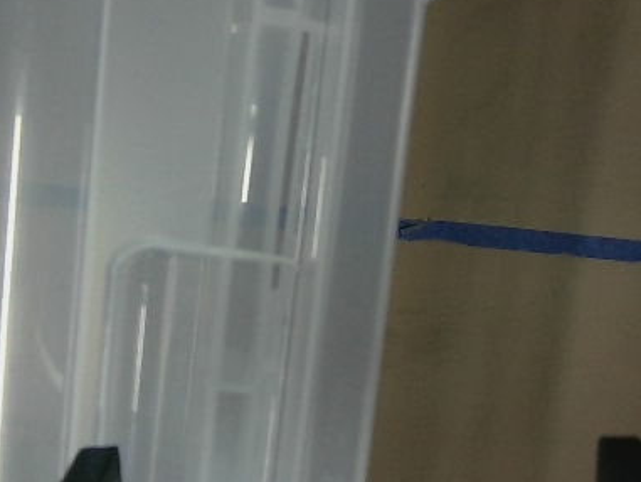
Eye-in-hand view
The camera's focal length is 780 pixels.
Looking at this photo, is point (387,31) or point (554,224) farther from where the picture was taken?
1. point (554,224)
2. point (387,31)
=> 1
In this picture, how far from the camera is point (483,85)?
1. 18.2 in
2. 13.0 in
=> 2
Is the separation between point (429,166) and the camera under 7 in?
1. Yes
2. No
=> 2
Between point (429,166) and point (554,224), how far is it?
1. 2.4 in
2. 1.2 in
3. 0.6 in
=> 1
